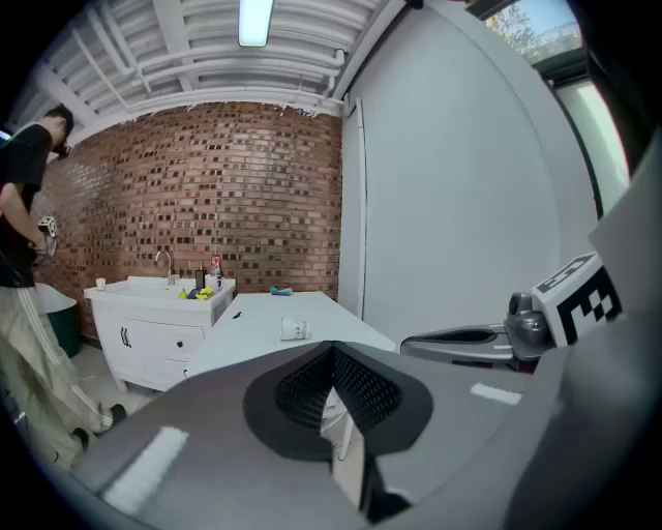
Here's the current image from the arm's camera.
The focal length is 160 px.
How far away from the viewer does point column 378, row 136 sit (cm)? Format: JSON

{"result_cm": 79.5}

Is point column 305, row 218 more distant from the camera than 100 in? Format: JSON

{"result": false}

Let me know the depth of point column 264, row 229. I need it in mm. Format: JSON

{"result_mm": 1118}

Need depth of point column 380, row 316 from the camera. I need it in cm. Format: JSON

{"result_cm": 81.3}

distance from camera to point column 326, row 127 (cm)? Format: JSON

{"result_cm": 121.7}

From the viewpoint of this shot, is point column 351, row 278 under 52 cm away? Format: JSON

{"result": false}

